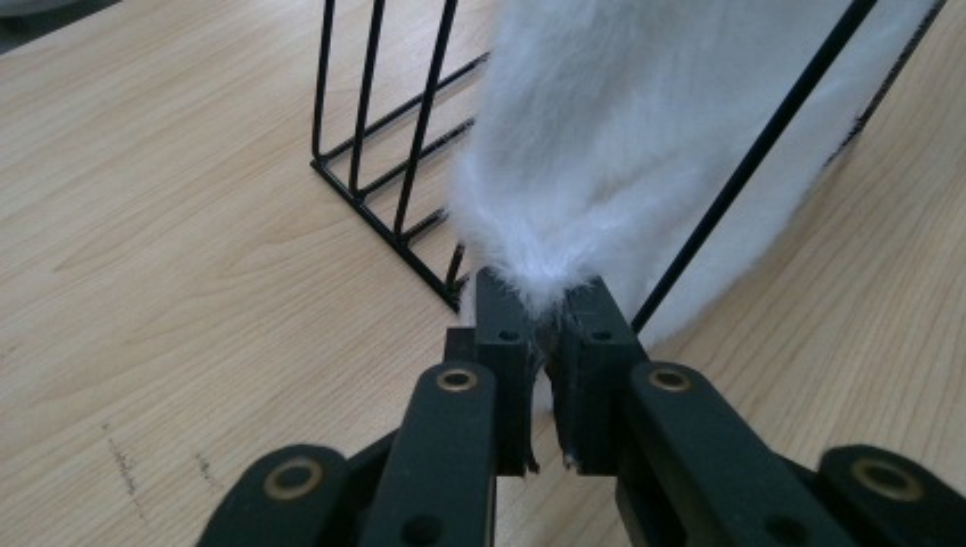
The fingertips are 6.4 cm off the table.
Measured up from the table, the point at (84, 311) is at 0.0 cm.
